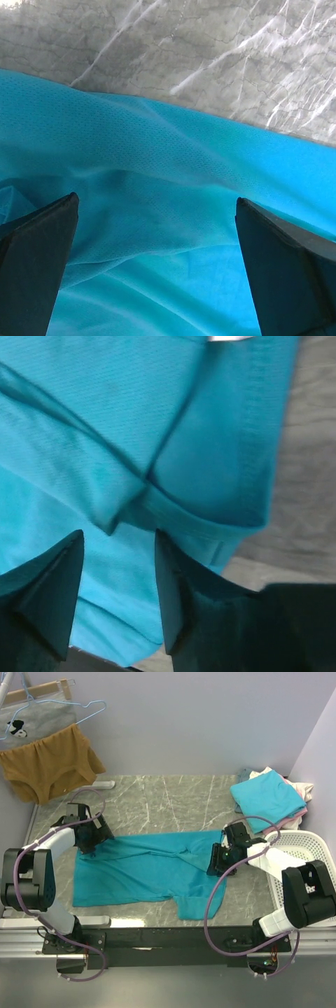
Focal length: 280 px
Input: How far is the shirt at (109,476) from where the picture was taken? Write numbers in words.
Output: fourteen centimetres
